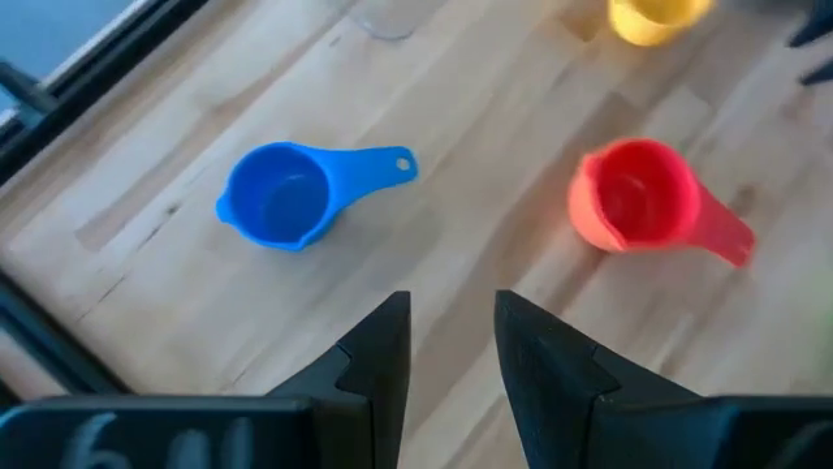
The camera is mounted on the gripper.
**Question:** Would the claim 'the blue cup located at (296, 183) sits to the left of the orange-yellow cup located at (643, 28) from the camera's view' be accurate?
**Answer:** Yes

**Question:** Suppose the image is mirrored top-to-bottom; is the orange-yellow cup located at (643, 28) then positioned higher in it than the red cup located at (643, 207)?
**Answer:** No

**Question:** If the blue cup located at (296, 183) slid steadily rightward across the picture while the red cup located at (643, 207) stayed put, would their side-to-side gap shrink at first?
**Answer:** Yes

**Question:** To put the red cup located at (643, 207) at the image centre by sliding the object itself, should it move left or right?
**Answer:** Left

